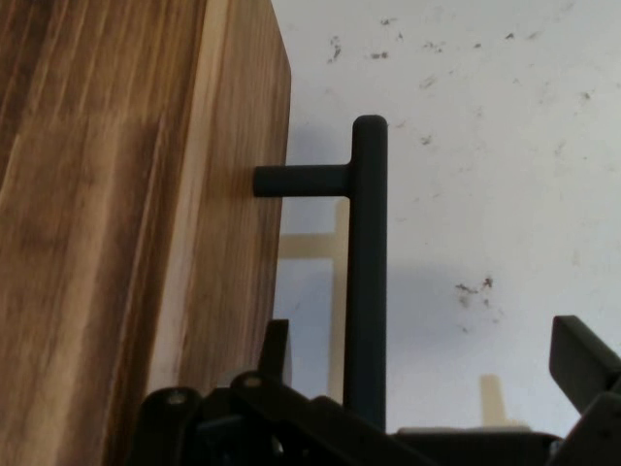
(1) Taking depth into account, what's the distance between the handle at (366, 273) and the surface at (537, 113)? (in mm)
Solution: 147 mm
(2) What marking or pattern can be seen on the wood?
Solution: The wood has streaky grain lines in lighter and darker brown.
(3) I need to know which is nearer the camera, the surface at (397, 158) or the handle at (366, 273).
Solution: The handle at (366, 273)
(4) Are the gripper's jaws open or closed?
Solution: The jaws are open, with a wide gap between them.
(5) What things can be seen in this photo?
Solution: A brown wooden piece with a black bar handle, a scuffed white surface with strips of tan tape, and parts of a black gripper.
